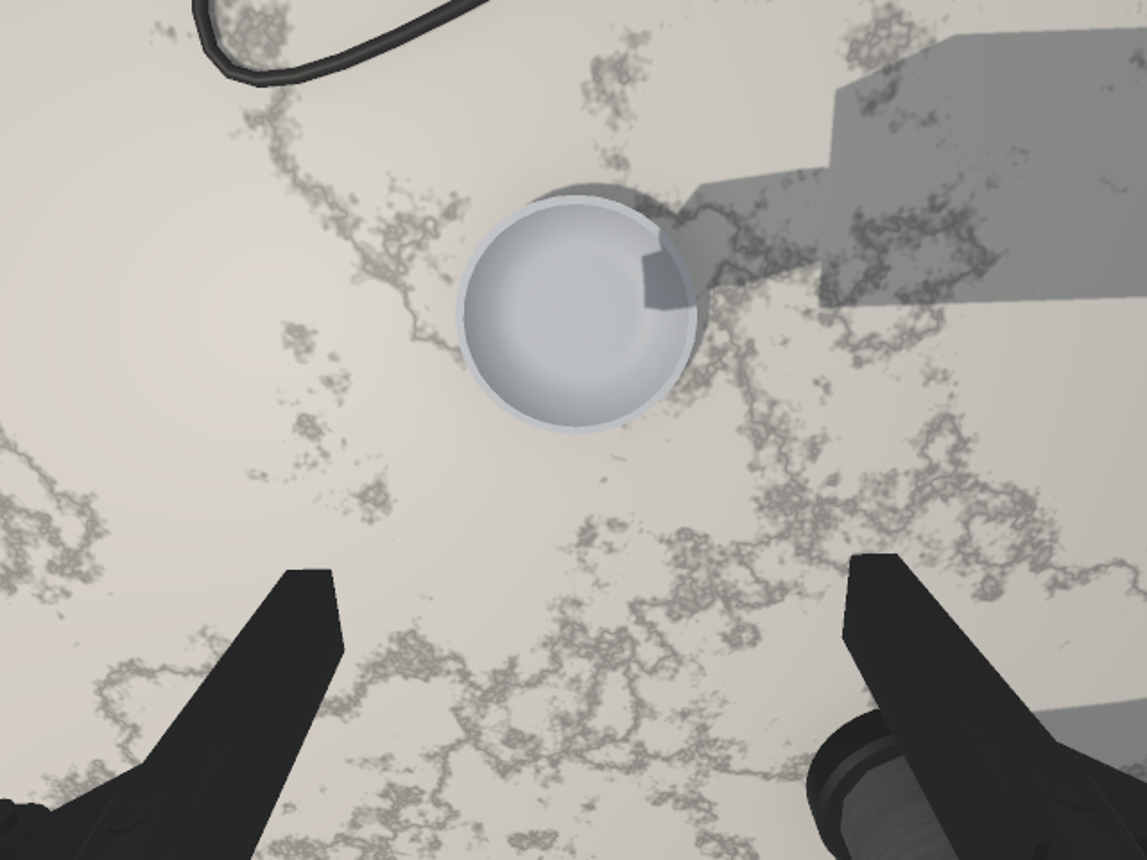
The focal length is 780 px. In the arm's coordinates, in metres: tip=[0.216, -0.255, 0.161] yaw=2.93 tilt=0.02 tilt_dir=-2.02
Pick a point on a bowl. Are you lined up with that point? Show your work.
Bowl: at (576, 314)
Going straight down, the gripper lands at: (581, 360)
Gap right in the image ≈ -0.002 m
Gap up in the image ≈ 0.018 m
Image right, in the arm's axes = (cos(yaw), sin(yaw)) = (cos(2.93), sin(2.93)) = (-0.978, 0.210)
Image up, in the arm's axes = (-sin(yaw), cos(yaw)) = (-0.210, -0.978)
Move = gap right * image right + gap up * image up = -0.002 * (-0.978, 0.210) + 0.018 * (-0.210, -0.978) = (-0.002, -0.018) m
New position = tip + move = (0.216, -0.255) + (-0.002, -0.018) = (0.214, -0.273) m
Length of the move = sqrt((-0.002)^2 + (-0.018)^2) = 0.018 m
Lined up (within 0.02 m)? 0.018 < 0.02, so yes
